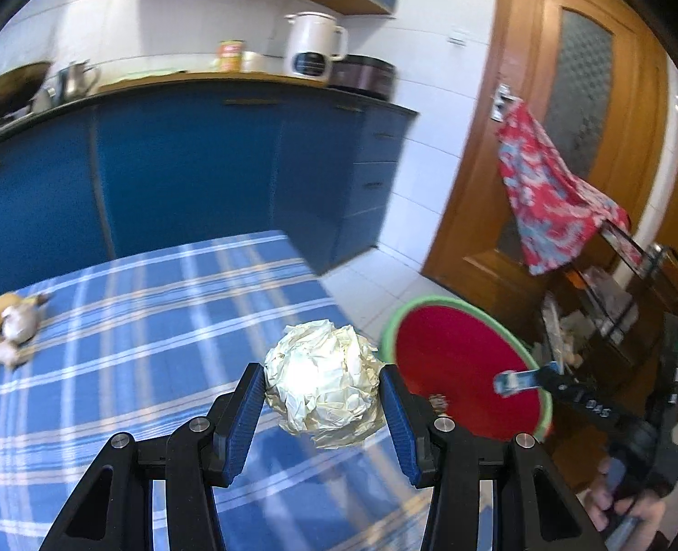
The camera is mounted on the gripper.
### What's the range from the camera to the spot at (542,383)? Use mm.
194mm.

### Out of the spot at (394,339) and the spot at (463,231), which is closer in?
The spot at (394,339).

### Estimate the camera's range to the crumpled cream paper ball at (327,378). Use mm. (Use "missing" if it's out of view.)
98mm.

